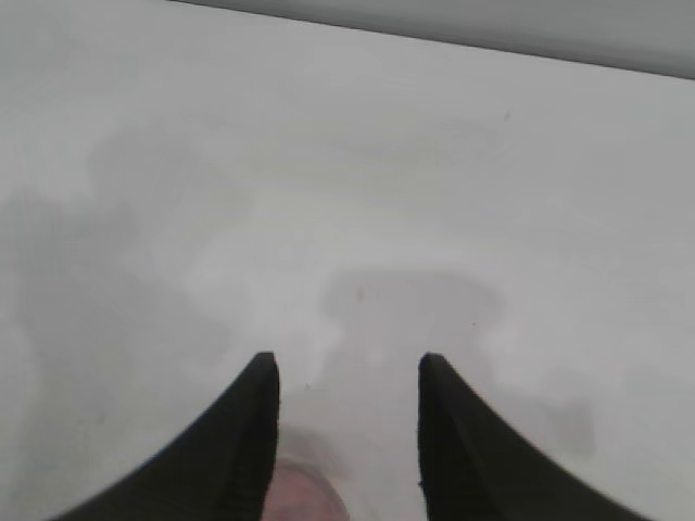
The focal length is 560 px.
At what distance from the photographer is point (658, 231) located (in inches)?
9.96

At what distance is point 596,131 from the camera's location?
0.266 meters

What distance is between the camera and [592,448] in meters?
0.239

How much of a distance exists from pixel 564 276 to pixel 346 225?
0.338 feet

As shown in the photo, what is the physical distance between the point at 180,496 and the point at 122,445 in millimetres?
220

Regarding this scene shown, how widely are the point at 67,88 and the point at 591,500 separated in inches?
12.84

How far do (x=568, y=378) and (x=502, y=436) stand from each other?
175 mm

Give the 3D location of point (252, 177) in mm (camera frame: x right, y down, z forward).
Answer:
(-50, -36, 283)

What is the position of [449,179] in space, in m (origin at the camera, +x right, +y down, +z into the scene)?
(0.047, -0.033, 0.270)

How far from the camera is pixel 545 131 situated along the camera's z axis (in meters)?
0.269

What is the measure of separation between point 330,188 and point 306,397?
3.99 inches

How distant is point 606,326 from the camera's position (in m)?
0.248

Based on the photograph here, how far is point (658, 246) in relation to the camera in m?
0.252

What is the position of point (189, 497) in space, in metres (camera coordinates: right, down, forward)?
(-0.020, 0.031, 0.070)

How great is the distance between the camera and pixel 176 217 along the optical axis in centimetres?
28.3

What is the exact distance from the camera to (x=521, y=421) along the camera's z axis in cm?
24.4

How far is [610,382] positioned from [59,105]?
1.021ft

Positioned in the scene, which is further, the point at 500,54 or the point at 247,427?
the point at 500,54

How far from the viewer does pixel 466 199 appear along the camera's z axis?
0.875ft

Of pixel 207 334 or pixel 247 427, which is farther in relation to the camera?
pixel 207 334
